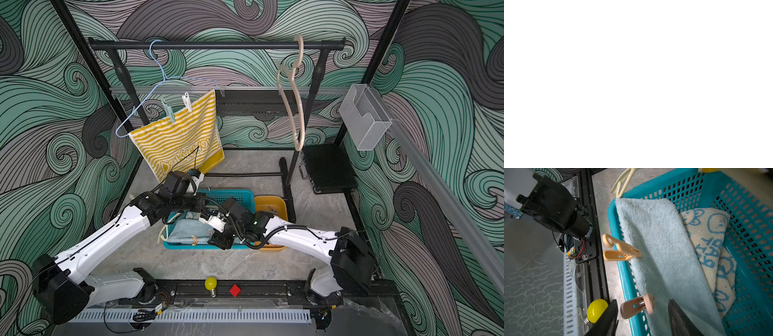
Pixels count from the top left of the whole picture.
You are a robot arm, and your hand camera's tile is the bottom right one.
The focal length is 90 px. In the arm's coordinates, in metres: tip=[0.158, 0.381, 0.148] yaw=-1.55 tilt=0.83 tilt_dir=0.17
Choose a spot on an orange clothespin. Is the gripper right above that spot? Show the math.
Orange clothespin: pixel (620, 250)
Spot straight below the gripper: (650, 296)
Offset right in the image ~ -0.022 m
Offset up in the image ~ 0.050 m
Image right, in the arm's axes = (cos(yaw), sin(yaw)) = (cos(-1.55), sin(-1.55)) = (0.021, -1.000)
Image up, in the arm's axes = (-sin(yaw), cos(yaw)) = (1.000, 0.021)
Move = offset right * image right + offset up * image up = -0.022 * (0.021, -1.000) + 0.050 * (1.000, 0.021) = (0.050, 0.023) m
New position = tip + move = (0.158, 0.381) + (0.050, 0.023) = (0.208, 0.404) m
Distance to move = sqrt(0.050**2 + 0.023**2) = 0.055 m
Lined up (within 0.02 m)? 0.055 >= 0.02, so no
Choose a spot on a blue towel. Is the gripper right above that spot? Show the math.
Blue towel: pixel (656, 248)
Spot straight below the gripper: (650, 296)
Offset right in the image ~ 0.020 m
Offset up in the image ~ 0.080 m
Image right, in the arm's axes = (cos(yaw), sin(yaw)) = (cos(-1.55), sin(-1.55)) = (0.021, -1.000)
Image up, in the arm's axes = (-sin(yaw), cos(yaw)) = (1.000, 0.021)
Move = offset right * image right + offset up * image up = 0.020 * (0.021, -1.000) + 0.080 * (1.000, 0.021) = (0.080, -0.018) m
New position = tip + move = (0.158, 0.381) + (0.080, -0.018) = (0.238, 0.363) m
Distance to move = sqrt(0.080**2 + (-0.018)**2) = 0.082 m
Lined up (within 0.02 m)? 0.082 >= 0.02, so no
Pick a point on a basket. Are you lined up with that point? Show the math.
Basket: pixel (743, 241)
Spot straight below the gripper: (650, 296)
Offset right in the image ~ 0.194 m
Offset up in the image ~ 0.100 m
Image right, in the arm's axes = (cos(yaw), sin(yaw)) = (cos(-1.55), sin(-1.55)) = (0.021, -1.000)
Image up, in the arm's axes = (-sin(yaw), cos(yaw)) = (1.000, 0.021)
Move = offset right * image right + offset up * image up = 0.194 * (0.021, -1.000) + 0.100 * (1.000, 0.021) = (0.104, -0.192) m
New position = tip + move = (0.158, 0.381) + (0.104, -0.192) = (0.262, 0.189) m
Distance to move = sqrt(0.104**2 + (-0.192)**2) = 0.218 m
Lined up (within 0.02 m)? 0.218 >= 0.02, so no
